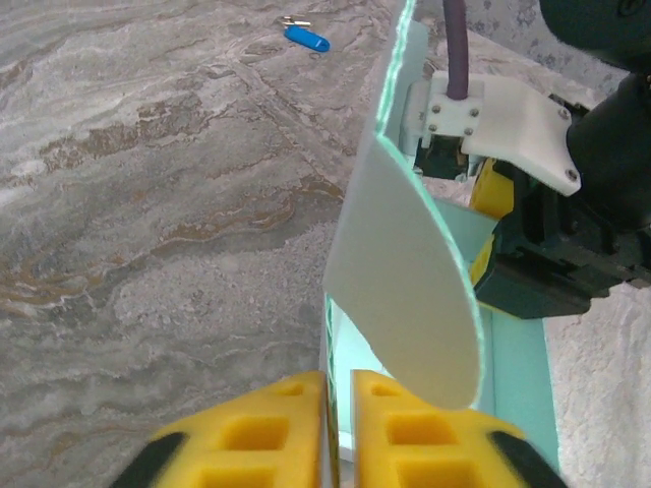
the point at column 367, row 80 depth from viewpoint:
39.2 cm
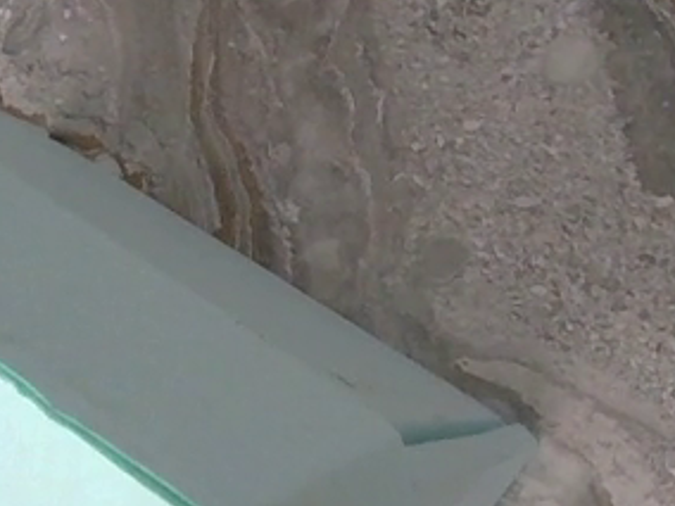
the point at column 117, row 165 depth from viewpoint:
25.1 cm
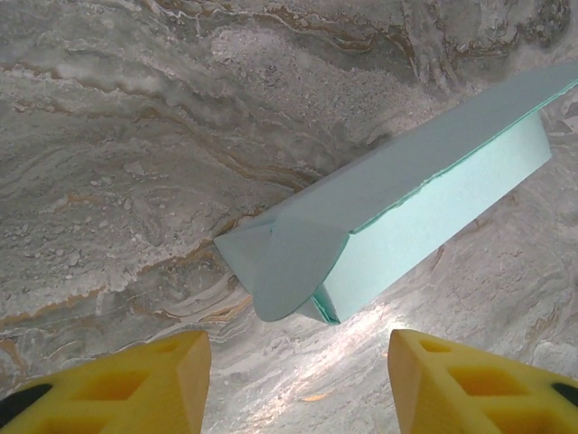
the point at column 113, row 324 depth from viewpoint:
18.6 cm
